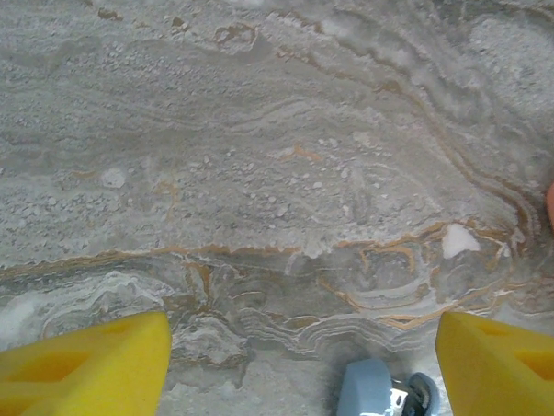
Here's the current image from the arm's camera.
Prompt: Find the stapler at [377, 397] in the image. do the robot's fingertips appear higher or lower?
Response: Higher.

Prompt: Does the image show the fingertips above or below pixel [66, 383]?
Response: Above.

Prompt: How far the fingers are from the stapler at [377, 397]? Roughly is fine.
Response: 9 centimetres.

